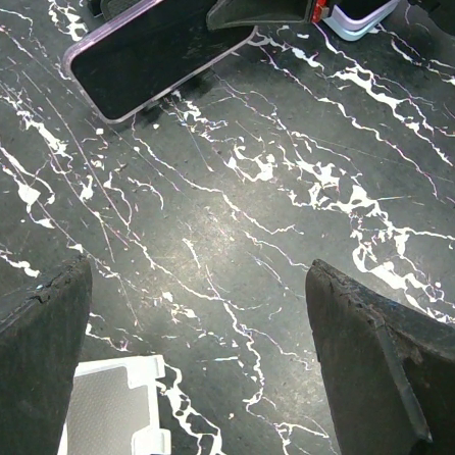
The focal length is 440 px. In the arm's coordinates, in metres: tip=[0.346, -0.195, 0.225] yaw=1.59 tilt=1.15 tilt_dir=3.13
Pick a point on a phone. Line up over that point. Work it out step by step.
Phone: pixel (157, 39)
Going straight down, the gripper lands at: (184, 307)
Gap right in the image ≈ -0.024 m
Gap up in the image ≈ 0.193 m
Image right, in the arm's axes = (cos(yaw), sin(yaw)) = (cos(1.59), sin(1.59)) = (-0.019, 1.000)
Image up, in the arm's axes = (-sin(yaw), cos(yaw)) = (-1.000, -0.019)
Move = gap right × image right + gap up × image up = -0.024 × (-0.019, 1.000) + 0.193 × (-1.000, -0.019) = (-0.193, -0.028) m
Goal = tip + move = (0.346, -0.195) + (-0.193, -0.028) = (0.153, -0.223) m
Distance to move = √((-0.193)² + (-0.028)²) = 0.195 m
Lined up to begin with (within 0.02 m)? 0.195 ≥ 0.02, so no
